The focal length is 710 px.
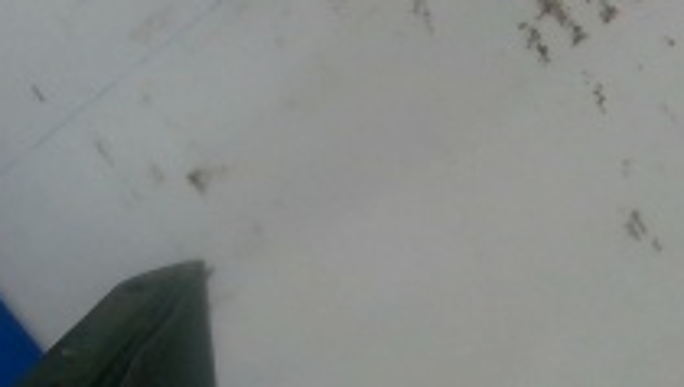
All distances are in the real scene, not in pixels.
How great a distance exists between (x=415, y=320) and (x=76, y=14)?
147 mm

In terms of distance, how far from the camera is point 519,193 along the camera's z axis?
229 mm

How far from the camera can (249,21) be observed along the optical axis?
9.08 inches

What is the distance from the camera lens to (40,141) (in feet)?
0.787

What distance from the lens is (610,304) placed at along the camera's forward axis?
0.756ft

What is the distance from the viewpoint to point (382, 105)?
0.230m

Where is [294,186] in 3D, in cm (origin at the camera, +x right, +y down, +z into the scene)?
(-1.5, -0.2, 23.5)

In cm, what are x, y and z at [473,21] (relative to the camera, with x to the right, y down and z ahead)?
(4.2, -5.4, 22.5)

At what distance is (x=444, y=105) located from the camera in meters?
0.228

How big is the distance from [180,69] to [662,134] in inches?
6.15

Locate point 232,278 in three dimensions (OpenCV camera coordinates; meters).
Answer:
(-0.036, 0.029, 0.240)

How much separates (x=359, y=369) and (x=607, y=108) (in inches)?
4.68

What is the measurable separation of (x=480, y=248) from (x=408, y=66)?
0.063 metres

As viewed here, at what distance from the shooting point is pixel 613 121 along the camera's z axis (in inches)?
8.83

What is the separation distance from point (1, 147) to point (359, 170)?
0.386 ft

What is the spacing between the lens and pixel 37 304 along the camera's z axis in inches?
9.67

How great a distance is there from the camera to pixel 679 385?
23.1 cm

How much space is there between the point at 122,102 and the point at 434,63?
3.99 inches
